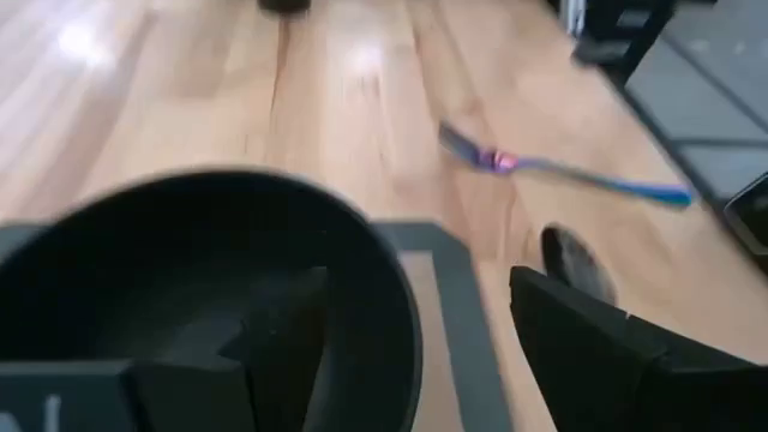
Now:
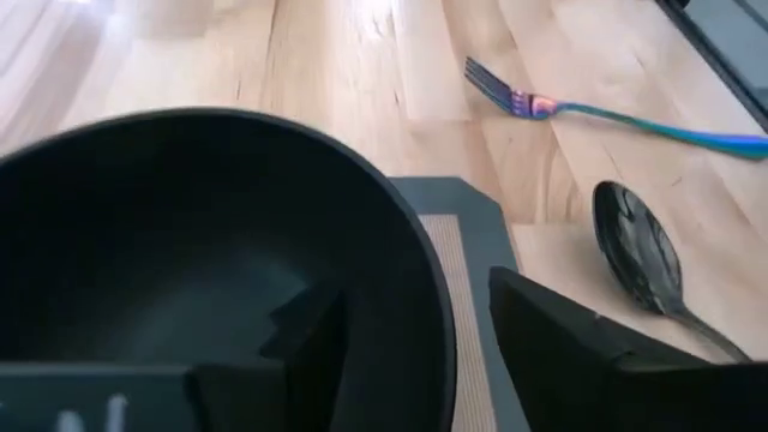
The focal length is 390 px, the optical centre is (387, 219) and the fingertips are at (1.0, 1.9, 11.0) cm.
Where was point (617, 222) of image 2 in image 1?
[560, 259]
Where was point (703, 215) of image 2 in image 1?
[636, 253]
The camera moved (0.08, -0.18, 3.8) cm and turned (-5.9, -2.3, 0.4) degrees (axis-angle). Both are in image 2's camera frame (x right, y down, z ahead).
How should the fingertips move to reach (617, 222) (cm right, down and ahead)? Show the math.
In image 1: (560, 259)
Lens distortion: small
With the camera's turn undone = (560, 259) rotated by (5.9, 2.3, -0.4) degrees = (578, 218)
Disparity in x = 578 - 617 = -39 px
Pixels from centre = 578 - 387 = 191 px
Depth = (focal length * move right - pixels from centre * move ahead) / disparity = (390 * 0.08 - 191 * 3.8) / (-39) = (31.2 - 725.8) / (-39) = -694.6 / (-39) = 17.8 cm
Right of the camera = (x - centre x) * depth / focal length = (617 - 387) * 17.8 / 390 = 10.5 cm
Down from the camera = (y - centre y) * depth / focal length = (222 - 219) * 17.8 / 390 = 0.1 cm
From the fingertips = (right, down, depth) - fingertips = (10.5, 0.1, 17.8) - (1.0, 1.9, 11.0) = (9.5, -1.8, 6.8) cm
If I closed now, would that point be between the fingertips? no
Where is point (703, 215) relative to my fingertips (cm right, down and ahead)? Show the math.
In image 1: (636, 253)
Lens distortion: small
With the camera's turn undone = (636, 253) rotated by (5.9, 2.3, -0.4) degrees = (658, 211)
Disparity in x = 658 - 703 = -45 px
Pixels from centre = 658 - 387 = 271 px
Depth = (focal length * move right - pixels from centre * move ahead) / disparity = (390 * 0.08 - 271 * 3.8) / (-45) = (31.2 - 1029.8) / (-45) = -998.6 / (-45) = 22.2 cm
Right of the camera: about 18.3 cm
Down from the camera: about -0.3 cm
From the fingertips = (right, down, depth) - fingertips = (18.3, -0.3, 22.2) - (1.0, 1.9, 11.0) = (17.3, -2.2, 11.2) cm
If I closed now, would that point be between the fingertips? no
